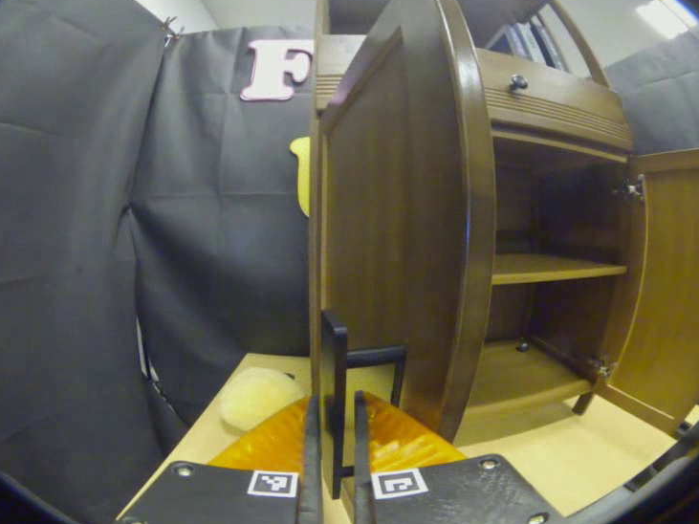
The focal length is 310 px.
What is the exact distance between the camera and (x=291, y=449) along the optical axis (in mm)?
87

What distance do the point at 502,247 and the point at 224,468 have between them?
2.699ft

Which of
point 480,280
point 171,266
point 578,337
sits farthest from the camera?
point 171,266

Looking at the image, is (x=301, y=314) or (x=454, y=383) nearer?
(x=454, y=383)

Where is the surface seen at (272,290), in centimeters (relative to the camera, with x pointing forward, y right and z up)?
(96.4, -24.9, -10.5)

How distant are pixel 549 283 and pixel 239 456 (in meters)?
0.859

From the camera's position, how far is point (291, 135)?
91.3cm

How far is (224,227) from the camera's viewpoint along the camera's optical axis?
2.996 ft

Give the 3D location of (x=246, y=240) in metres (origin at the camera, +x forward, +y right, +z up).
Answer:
(0.929, -0.326, 0.075)

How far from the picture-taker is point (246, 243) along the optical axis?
36.63 inches

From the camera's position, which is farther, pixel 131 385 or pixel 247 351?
pixel 247 351

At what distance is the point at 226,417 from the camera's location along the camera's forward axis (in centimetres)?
52.1

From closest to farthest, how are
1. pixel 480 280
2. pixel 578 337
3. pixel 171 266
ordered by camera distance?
1. pixel 480 280
2. pixel 578 337
3. pixel 171 266

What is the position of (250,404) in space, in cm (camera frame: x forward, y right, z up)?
(54.8, -19.8, -33.9)

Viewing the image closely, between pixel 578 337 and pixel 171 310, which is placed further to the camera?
pixel 171 310

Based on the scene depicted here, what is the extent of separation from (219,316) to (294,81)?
0.975 meters

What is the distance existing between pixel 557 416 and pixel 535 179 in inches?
27.52

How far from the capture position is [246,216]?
3.018 ft

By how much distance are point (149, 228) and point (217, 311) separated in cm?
39.8

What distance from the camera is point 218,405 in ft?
1.952

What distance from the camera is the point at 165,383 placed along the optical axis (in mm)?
954

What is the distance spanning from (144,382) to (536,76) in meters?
1.408

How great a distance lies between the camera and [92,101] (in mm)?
556
